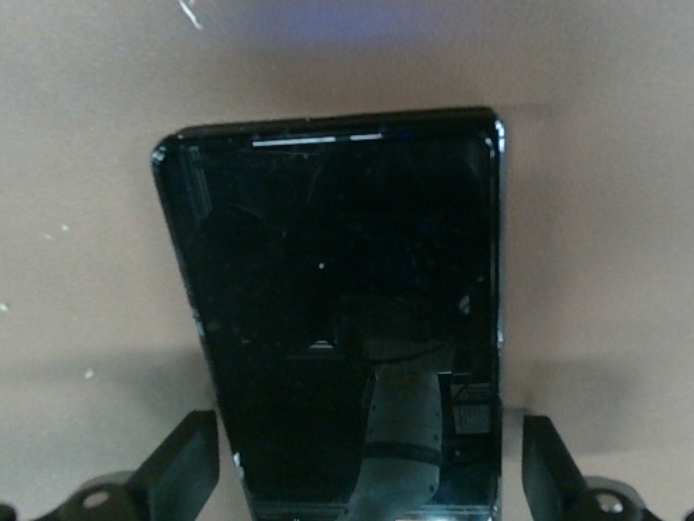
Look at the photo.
Is the phone at <346, 331> at a distance of less than 0.08 metres from the tips of the gripper fingers? (Y/N)
Y
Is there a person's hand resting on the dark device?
No, there isn't.
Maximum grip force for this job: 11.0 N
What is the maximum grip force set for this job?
11.0 N
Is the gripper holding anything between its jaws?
No, the jaws are open and not gripping anything.
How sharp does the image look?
Somewhat soft and grainy
